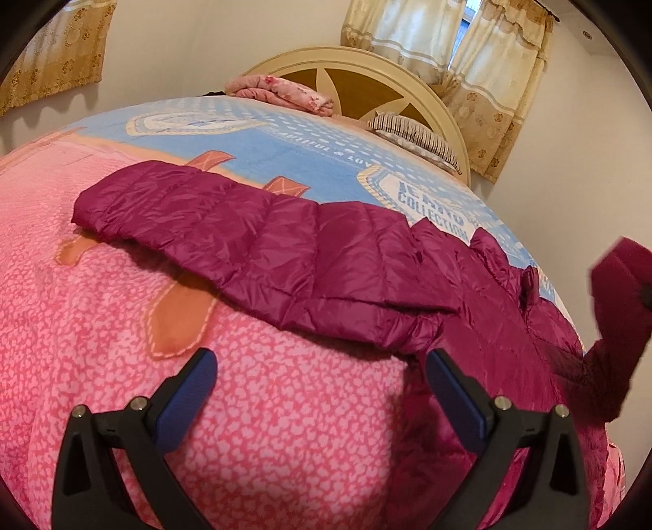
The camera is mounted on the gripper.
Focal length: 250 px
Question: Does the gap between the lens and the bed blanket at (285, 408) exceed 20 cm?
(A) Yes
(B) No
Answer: B

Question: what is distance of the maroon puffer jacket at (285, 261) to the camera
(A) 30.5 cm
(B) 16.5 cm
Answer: B

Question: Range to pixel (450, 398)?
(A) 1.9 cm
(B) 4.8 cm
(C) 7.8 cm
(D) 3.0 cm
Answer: C

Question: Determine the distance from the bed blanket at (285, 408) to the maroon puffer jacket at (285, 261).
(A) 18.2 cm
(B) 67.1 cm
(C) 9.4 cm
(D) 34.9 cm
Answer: C

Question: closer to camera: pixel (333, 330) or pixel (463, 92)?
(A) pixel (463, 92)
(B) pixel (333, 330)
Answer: B

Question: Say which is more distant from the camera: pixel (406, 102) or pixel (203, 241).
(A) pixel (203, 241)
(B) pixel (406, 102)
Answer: B

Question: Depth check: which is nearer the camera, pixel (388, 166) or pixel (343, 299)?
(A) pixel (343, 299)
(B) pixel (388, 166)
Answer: A

